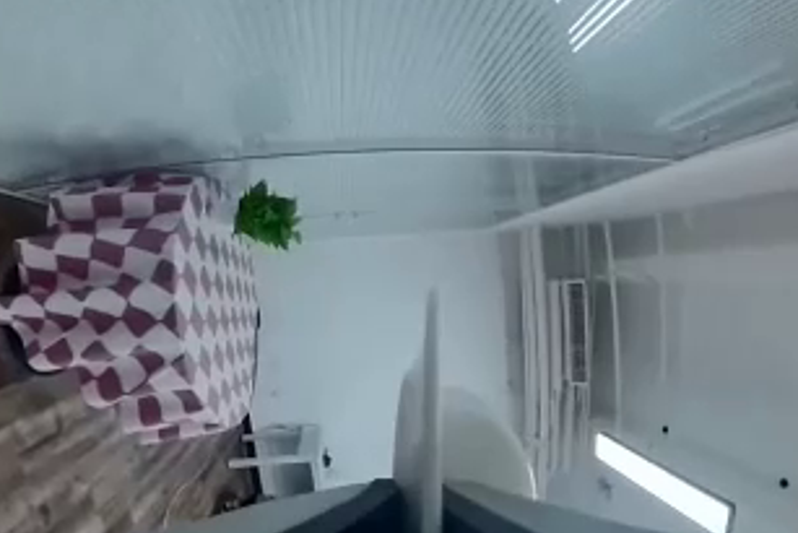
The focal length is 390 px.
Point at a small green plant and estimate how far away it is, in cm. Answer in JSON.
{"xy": [269, 217], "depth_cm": 104.0}
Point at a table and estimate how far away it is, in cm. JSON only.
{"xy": [126, 295], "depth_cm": 78.3}
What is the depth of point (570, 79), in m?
0.775
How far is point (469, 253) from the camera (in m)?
3.747
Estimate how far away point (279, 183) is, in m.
1.437
